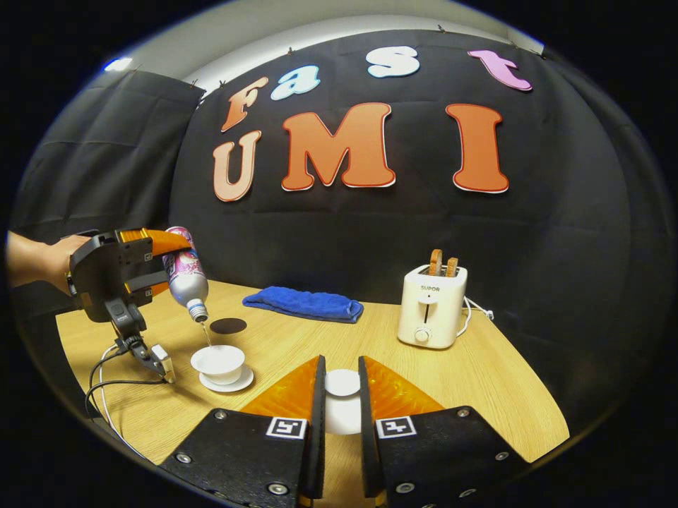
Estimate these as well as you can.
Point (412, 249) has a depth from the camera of 573 mm.
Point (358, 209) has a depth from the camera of 602 mm.
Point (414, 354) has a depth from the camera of 364 mm.
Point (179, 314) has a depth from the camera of 509 mm.
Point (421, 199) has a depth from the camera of 527 mm.
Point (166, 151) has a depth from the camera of 814 mm.
